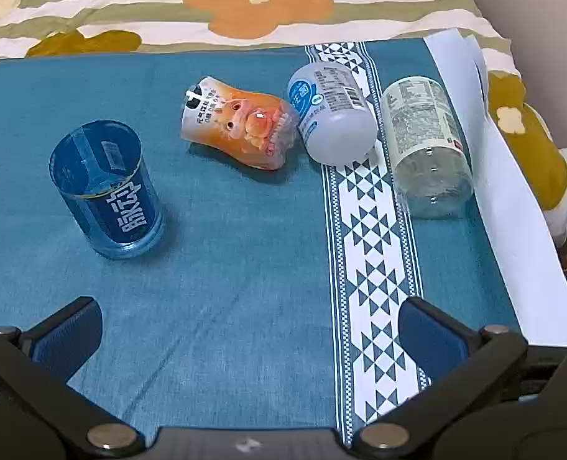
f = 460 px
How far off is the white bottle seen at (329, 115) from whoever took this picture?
About 35.2 cm
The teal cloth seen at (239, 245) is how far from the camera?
About 35.5 cm
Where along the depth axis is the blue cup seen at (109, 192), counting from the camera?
About 27.5 cm
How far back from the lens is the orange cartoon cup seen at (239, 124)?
About 35.0 cm
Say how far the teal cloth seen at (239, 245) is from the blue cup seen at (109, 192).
About 11.5 cm
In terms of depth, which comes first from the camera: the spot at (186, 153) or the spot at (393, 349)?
The spot at (393, 349)
